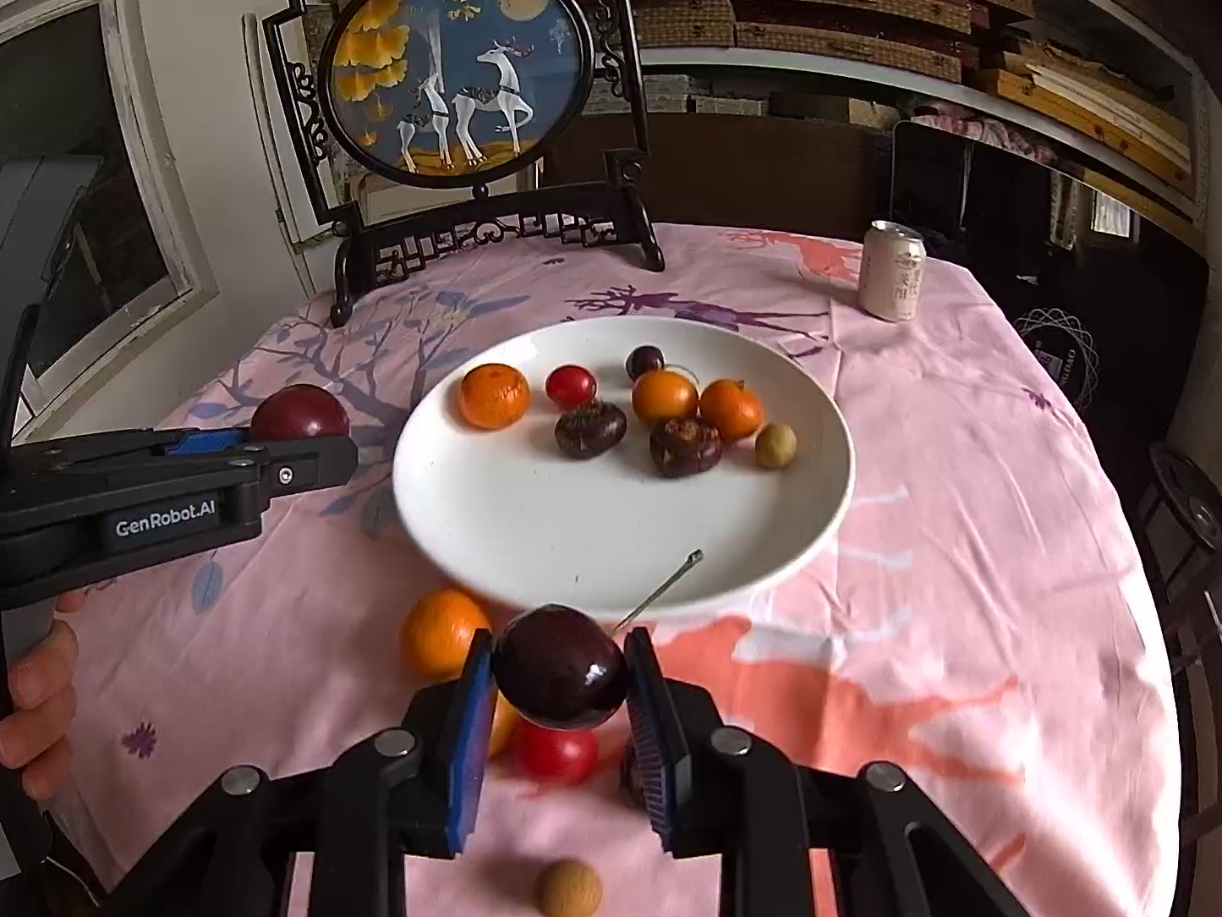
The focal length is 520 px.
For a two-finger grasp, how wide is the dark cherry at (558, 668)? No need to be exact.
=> approximately 3 cm
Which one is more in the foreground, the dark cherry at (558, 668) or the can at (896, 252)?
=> the dark cherry
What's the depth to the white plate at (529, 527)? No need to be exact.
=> approximately 27 cm
